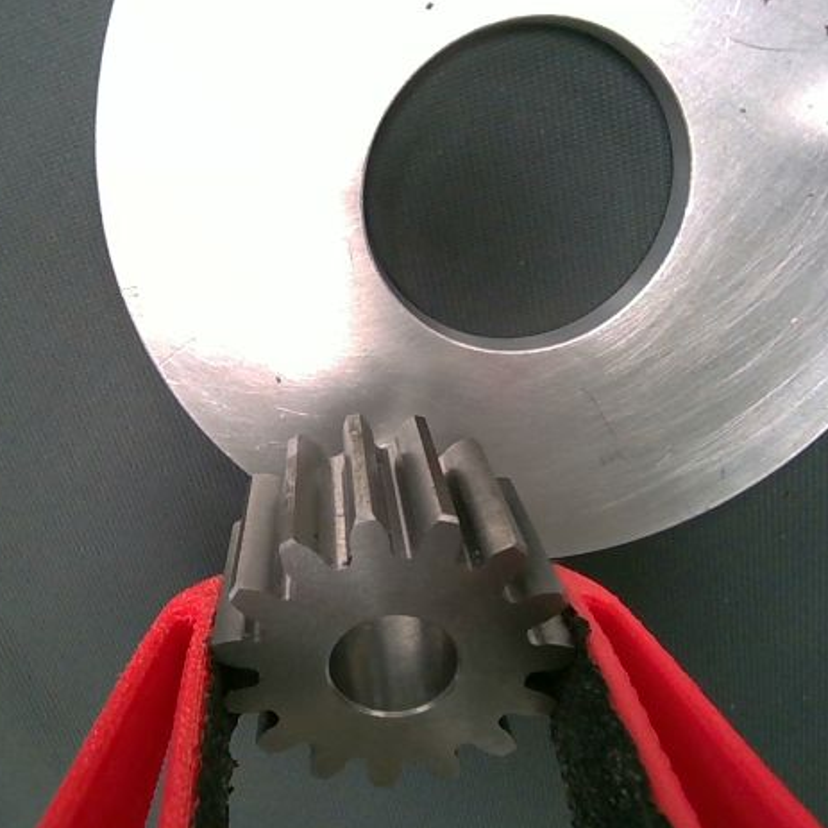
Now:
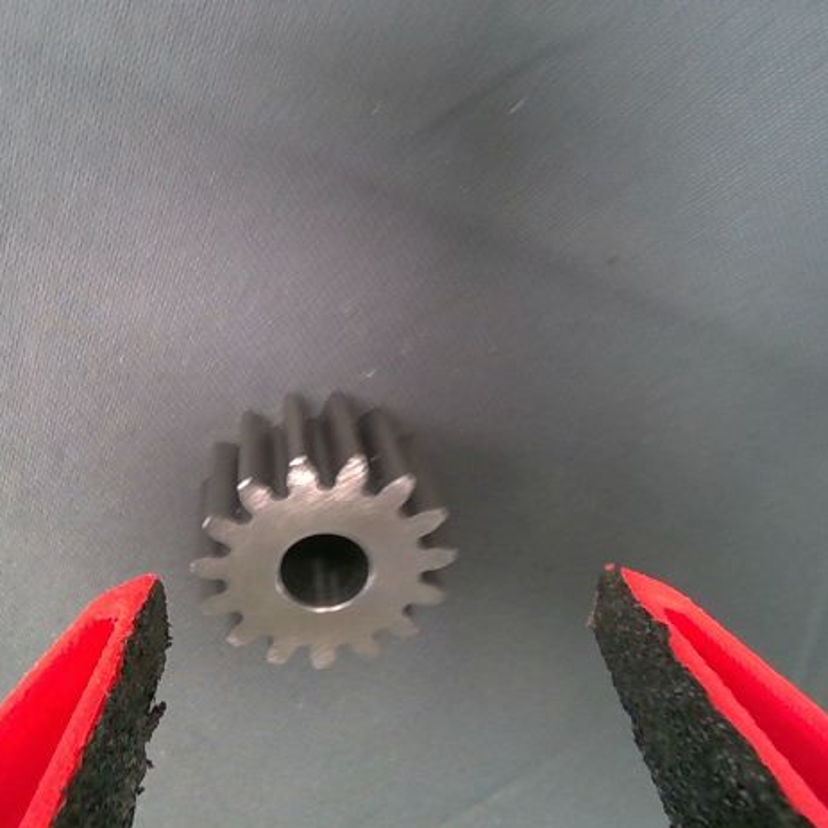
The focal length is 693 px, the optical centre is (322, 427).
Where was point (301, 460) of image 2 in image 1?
moved
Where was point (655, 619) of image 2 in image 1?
on the gripper
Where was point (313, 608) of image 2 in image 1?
moved
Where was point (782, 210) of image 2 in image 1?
out of view
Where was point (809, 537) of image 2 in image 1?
out of view
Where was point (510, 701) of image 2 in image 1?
out of view
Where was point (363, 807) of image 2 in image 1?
out of view
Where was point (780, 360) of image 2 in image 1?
out of view
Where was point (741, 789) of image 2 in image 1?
on the gripper
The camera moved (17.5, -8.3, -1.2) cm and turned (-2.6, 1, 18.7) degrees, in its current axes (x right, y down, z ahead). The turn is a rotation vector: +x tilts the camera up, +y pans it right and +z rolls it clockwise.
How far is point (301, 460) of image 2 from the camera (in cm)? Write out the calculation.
In image 1: it moved, so can't triangulate
Depth by eye ≈ 10.2 cm
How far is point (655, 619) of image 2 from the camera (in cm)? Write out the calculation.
In image 1: it moves with the camera, so can't triangulate
Depth by eye ≈ 8.2 cm
